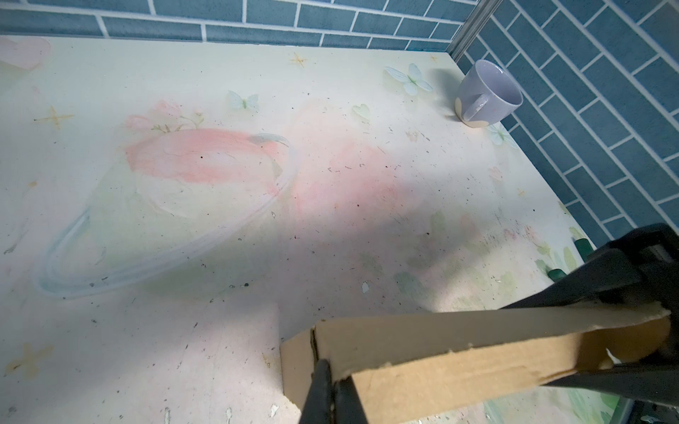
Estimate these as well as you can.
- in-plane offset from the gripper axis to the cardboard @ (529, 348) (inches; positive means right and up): +4.4, -1.0
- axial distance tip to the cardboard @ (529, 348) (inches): 1.1
